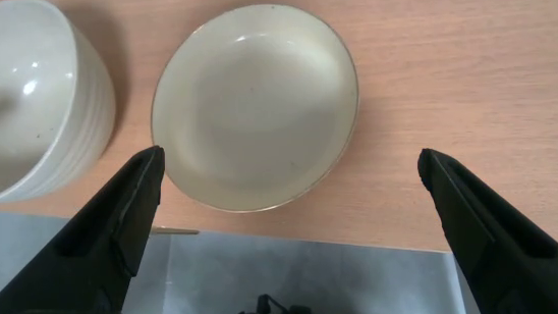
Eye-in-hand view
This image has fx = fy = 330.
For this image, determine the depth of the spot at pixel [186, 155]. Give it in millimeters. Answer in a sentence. The spot at pixel [186, 155] has a depth from the camera of 250 mm.
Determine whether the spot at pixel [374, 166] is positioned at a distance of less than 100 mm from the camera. No.
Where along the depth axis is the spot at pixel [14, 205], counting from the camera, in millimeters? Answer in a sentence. Looking through the camera, the spot at pixel [14, 205] is about 280 mm away.
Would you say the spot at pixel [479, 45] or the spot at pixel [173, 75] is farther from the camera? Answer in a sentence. Between the spot at pixel [479, 45] and the spot at pixel [173, 75], the greater distance from the camera belongs to the spot at pixel [173, 75].
